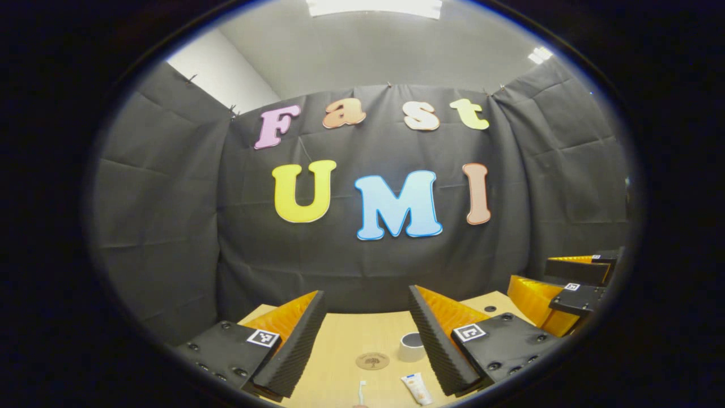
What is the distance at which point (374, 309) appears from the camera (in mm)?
609

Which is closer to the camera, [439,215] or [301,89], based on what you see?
[439,215]

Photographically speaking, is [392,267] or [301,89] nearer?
[392,267]

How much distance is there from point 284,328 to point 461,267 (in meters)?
0.689

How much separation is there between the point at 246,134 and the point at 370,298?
987 millimetres

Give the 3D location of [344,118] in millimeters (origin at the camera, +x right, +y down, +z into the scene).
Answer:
(-72, -422, 647)

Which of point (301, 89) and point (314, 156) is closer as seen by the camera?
point (314, 156)

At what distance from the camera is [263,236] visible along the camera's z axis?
615 millimetres

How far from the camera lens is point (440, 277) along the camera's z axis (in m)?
0.598

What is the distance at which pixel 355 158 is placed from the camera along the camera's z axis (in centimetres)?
63.1

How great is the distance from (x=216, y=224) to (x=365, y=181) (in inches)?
28.79

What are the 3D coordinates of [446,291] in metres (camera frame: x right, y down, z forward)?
(0.331, 0.366, 0.590)

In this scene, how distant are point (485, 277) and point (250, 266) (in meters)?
0.985

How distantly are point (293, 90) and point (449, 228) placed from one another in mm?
1532

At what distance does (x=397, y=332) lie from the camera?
487 mm

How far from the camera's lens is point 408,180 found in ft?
2.020

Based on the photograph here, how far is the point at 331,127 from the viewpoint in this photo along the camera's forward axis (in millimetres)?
645

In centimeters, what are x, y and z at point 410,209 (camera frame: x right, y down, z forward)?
(16.8, 0.1, 61.2)

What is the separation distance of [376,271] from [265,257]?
42.9cm

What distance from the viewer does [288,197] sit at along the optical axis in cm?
62.6

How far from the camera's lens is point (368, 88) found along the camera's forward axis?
647 mm
